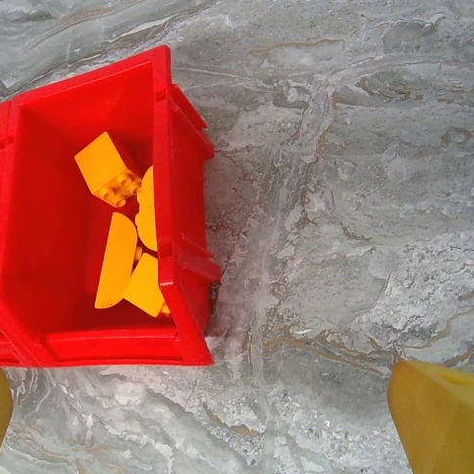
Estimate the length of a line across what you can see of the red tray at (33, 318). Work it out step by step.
True size: about 18.2 cm
Edges: (47, 86), (49, 365)
Size in pixels = sqrt((49 - 47)^2 + (365 - 86)^2) = 279 px
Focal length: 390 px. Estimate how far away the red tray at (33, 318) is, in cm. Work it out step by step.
Distance from the camera = focal length * true size / size in pixels = 390 * 18.2 / 279 = 25.4 cm
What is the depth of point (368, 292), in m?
0.221
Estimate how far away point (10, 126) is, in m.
0.255
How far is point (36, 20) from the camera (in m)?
0.407
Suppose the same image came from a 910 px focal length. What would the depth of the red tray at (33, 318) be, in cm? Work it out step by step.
Distance from the camera = focal length * true size / size in pixels = 910 * 18.2 / 279 = 59.4 cm
